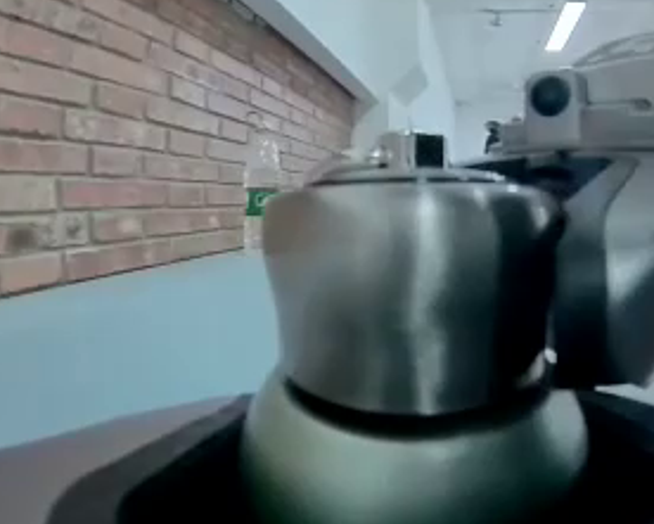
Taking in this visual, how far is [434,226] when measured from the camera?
0.062 meters

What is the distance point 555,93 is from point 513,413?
0.120 meters

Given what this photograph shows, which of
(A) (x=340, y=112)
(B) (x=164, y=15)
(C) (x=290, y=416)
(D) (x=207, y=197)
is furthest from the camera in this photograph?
(A) (x=340, y=112)

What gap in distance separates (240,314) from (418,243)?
43.7 cm

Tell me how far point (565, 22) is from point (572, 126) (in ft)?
13.018

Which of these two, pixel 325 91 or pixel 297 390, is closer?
pixel 297 390

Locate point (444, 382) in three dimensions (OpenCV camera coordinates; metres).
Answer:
(0.023, 0.025, 0.068)

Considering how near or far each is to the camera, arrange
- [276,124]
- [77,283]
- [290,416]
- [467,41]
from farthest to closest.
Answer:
[467,41]
[276,124]
[77,283]
[290,416]

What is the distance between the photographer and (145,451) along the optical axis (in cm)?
7.8

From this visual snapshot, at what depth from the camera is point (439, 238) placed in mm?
62

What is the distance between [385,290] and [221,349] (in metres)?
0.331

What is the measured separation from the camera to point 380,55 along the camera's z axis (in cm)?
161.9

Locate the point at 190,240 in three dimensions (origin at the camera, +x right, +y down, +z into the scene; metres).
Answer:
(-0.309, -0.045, 0.819)

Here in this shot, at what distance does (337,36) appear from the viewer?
1.138 meters

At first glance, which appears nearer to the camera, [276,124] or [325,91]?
[276,124]

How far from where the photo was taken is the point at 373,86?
154.7cm

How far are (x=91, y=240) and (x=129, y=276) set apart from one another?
0.302ft

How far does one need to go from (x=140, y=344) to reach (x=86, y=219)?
33.9cm

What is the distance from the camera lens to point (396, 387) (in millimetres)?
70

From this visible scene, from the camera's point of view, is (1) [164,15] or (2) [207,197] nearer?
(1) [164,15]

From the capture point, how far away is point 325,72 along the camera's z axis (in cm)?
136.9

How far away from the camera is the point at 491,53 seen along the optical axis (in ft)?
11.909

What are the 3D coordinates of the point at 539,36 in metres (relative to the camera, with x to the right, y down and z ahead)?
(2.219, -2.484, 3.015)
